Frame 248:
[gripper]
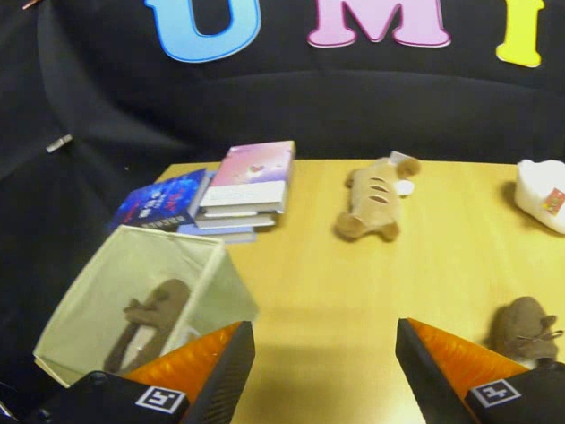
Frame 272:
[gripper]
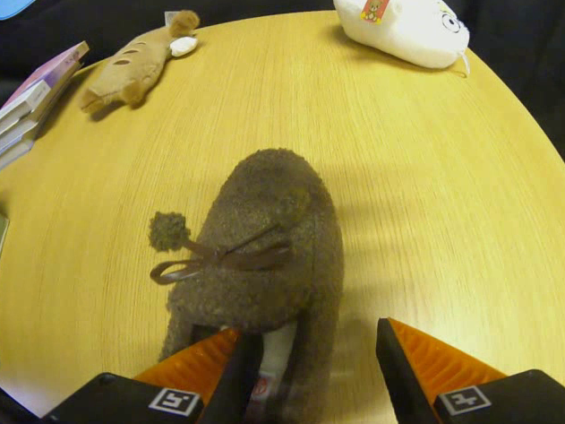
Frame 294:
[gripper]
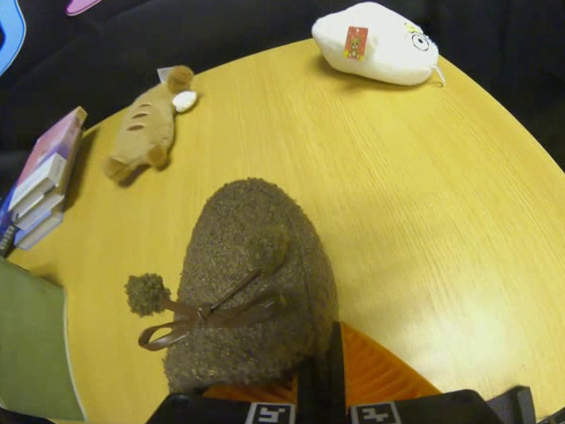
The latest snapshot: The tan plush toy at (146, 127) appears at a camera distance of 0.399 m.
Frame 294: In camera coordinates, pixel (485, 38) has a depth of 0.500 m.
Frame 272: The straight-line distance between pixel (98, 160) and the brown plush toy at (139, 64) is 0.162 m.
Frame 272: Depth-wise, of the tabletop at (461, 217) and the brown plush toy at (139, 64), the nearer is the tabletop.
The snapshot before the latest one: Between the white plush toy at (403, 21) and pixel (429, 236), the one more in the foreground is pixel (429, 236).
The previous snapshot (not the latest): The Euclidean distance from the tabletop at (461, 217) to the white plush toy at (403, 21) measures 0.250 m.
